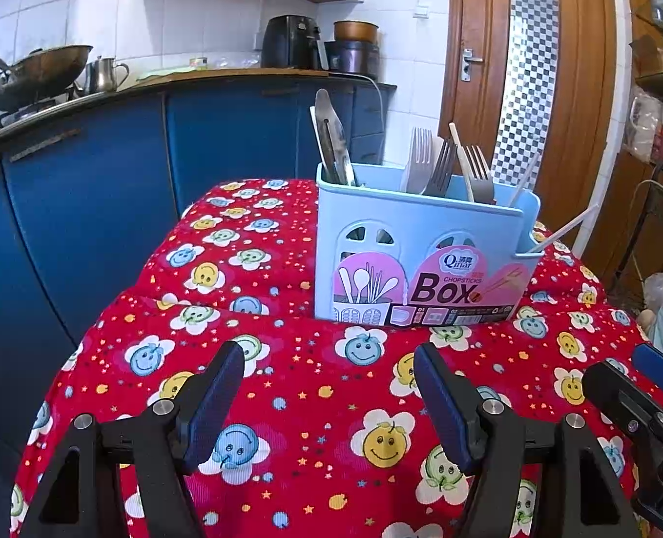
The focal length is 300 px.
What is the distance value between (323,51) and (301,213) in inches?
39.85

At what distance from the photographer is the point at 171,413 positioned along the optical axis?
6.9 cm

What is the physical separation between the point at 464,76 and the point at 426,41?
0.269m

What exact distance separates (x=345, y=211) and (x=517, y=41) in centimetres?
153.2

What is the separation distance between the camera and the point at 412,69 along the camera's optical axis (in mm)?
1268

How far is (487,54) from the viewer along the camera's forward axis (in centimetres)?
102.4

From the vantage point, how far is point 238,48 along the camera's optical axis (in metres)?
1.057

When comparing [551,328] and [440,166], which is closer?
[440,166]

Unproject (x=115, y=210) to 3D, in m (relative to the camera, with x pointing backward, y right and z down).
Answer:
(-0.512, -0.456, -0.123)

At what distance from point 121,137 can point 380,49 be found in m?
1.406

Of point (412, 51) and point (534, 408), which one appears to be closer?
point (534, 408)

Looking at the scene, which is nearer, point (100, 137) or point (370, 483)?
point (370, 483)

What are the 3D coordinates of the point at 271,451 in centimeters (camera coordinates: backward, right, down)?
(-14.4, -3.4, 10.2)

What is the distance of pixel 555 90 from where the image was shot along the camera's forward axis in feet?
3.048

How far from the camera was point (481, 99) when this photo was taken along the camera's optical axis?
1.164 m

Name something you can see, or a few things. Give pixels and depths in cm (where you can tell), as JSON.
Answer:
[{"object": "light blue utensil box", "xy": [417, 250], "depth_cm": 19.6}, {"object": "wok", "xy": [31, 75]}, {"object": "knife", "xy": [334, 138], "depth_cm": 21.2}, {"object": "red smiley-flower tablecloth", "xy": [319, 402], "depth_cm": 17.5}]

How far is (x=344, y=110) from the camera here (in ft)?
3.651

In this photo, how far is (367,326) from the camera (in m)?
0.233
